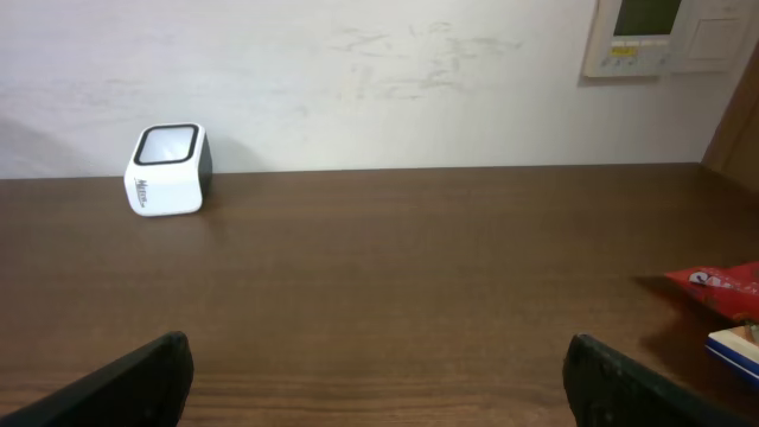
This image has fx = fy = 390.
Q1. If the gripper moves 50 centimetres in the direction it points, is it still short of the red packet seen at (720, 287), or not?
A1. nope

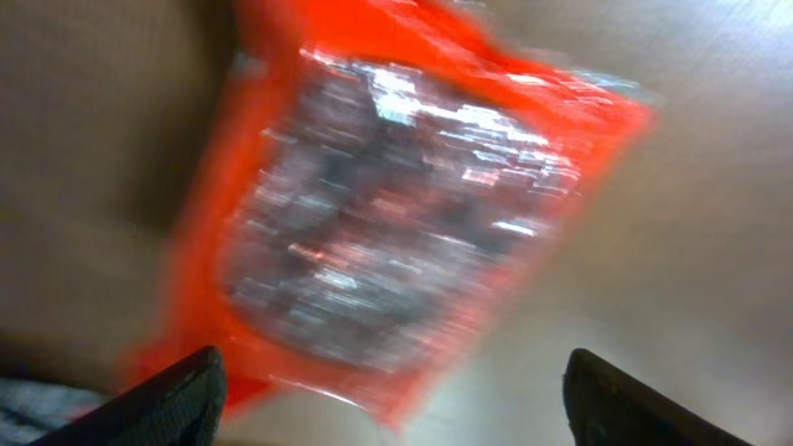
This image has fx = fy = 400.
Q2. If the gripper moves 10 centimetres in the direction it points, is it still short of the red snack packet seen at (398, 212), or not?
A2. nope

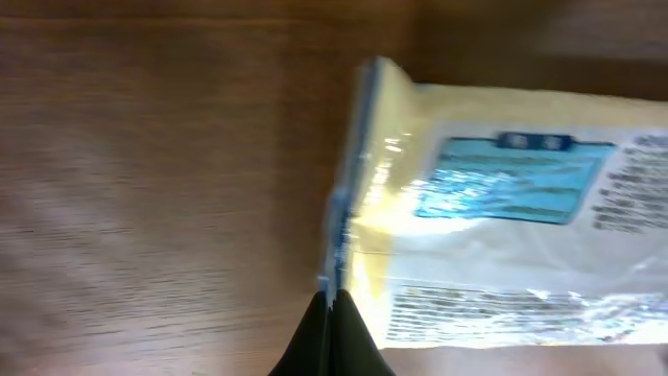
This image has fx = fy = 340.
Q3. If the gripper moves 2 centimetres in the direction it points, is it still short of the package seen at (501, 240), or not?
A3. yep

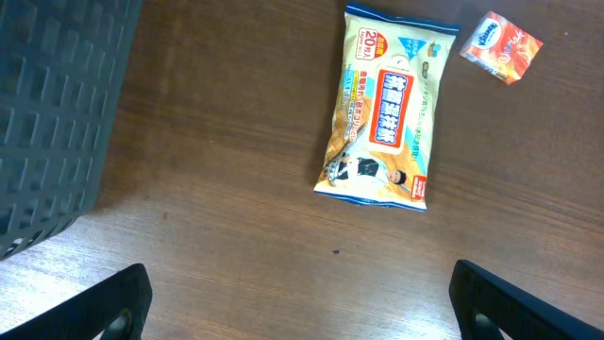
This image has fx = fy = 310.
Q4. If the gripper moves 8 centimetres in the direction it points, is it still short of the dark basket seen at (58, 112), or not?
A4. yep

